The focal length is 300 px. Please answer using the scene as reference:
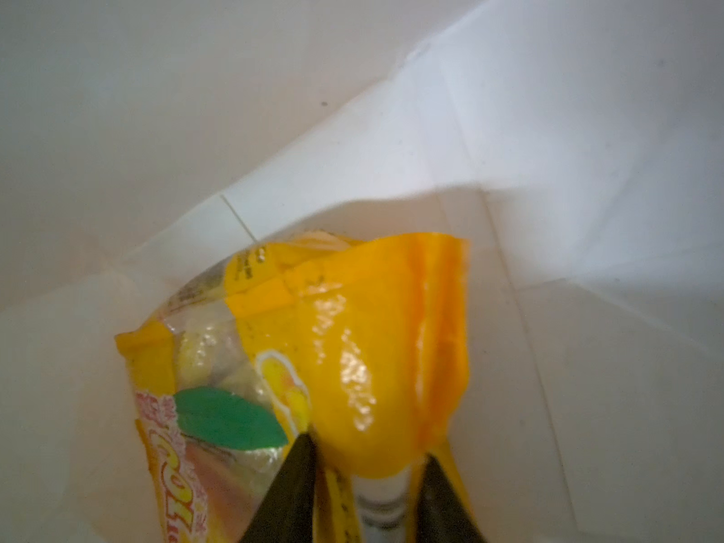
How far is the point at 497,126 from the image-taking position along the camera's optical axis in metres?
0.077

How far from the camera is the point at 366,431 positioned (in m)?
0.073

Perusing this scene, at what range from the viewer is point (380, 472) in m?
0.073

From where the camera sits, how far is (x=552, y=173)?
0.076 m

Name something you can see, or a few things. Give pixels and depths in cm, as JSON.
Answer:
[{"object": "yellow-orange mango snack", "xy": [377, 329], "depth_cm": 7.5}]

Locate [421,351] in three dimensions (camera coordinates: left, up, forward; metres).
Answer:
(-0.014, -0.018, 0.073)

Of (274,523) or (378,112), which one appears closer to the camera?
(274,523)

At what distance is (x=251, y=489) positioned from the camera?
108 mm

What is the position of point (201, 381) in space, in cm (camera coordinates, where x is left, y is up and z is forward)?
(6.2, -4.0, 11.9)

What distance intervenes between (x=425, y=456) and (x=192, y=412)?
9.8 cm

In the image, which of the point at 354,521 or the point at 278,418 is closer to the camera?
the point at 354,521

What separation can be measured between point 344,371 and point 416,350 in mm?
18

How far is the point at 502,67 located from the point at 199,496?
7.03 inches

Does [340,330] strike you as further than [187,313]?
No

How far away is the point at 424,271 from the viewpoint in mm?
76

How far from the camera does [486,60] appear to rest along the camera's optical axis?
0.238 feet

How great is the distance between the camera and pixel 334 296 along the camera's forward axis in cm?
7.7

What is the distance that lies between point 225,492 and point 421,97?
0.477 feet
